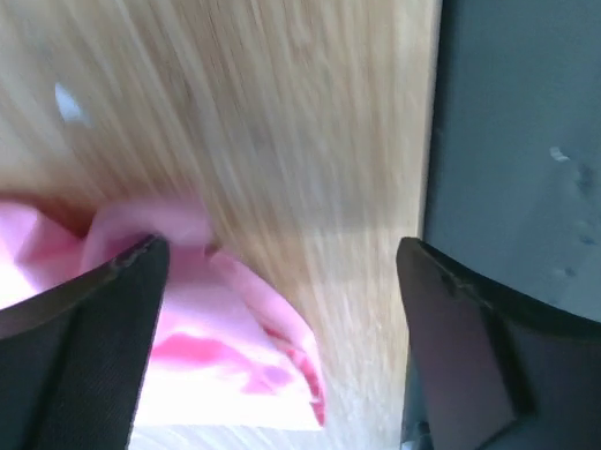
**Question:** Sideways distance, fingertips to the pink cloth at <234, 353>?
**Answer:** Left: 25 millimetres.

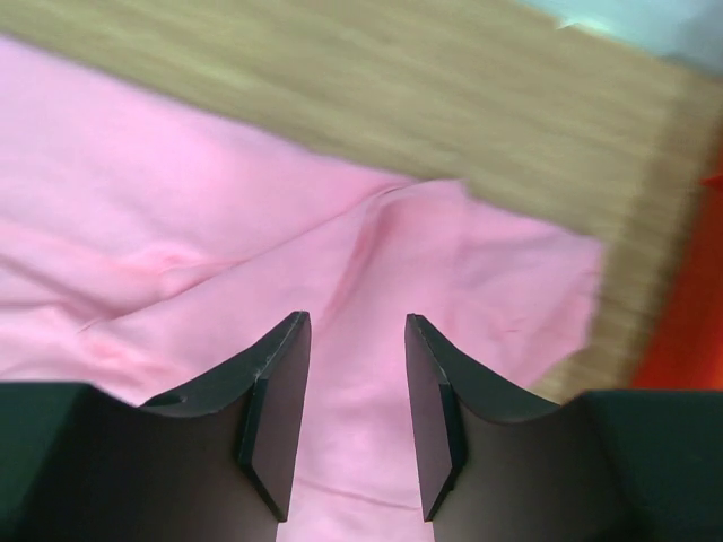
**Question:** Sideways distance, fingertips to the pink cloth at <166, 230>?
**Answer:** Left: 113 millimetres.

